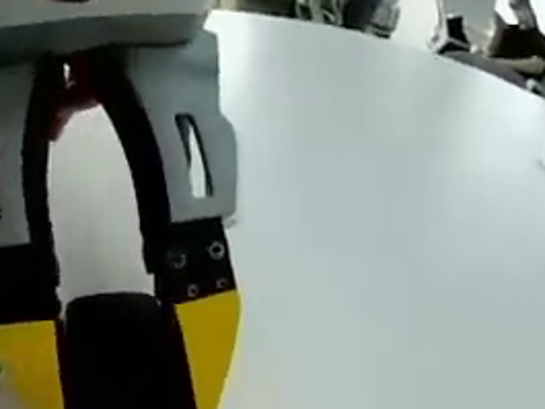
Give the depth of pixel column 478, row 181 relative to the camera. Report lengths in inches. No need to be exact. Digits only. 14
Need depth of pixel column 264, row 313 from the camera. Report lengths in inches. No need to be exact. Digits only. 7
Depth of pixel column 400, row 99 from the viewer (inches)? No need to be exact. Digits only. 19
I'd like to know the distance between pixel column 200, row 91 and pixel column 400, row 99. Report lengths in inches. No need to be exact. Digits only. 16
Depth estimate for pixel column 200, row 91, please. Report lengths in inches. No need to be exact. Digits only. 5
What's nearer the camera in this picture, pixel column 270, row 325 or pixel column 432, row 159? pixel column 270, row 325
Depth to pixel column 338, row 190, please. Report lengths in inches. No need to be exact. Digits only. 11
